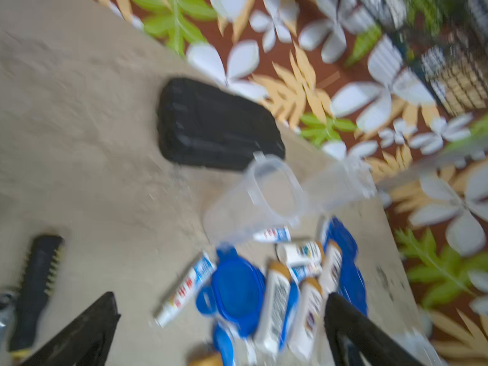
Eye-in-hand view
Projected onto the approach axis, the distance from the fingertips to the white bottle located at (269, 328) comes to 0.116 meters.
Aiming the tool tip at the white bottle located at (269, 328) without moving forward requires 0.068 meters right and 0.210 meters down.
